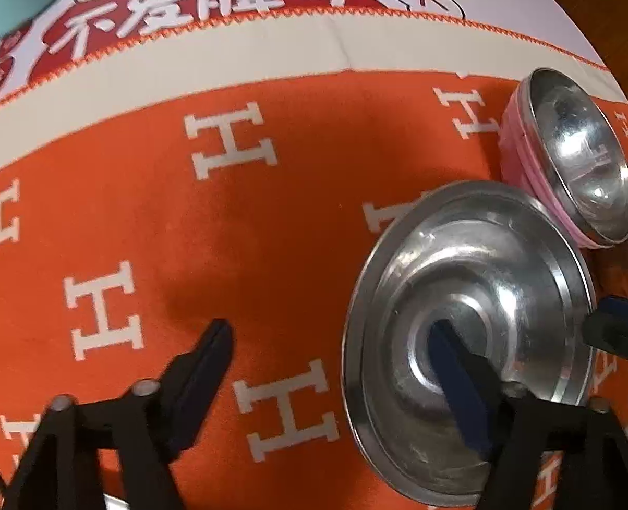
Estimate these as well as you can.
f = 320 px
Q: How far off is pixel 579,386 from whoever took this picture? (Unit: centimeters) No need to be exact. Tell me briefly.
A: Approximately 12 cm.
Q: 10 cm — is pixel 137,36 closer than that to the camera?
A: No
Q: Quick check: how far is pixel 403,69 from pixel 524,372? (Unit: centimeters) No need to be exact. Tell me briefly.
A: Best guess: 22 cm.
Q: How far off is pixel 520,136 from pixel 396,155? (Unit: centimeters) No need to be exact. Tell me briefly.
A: Roughly 8 cm.
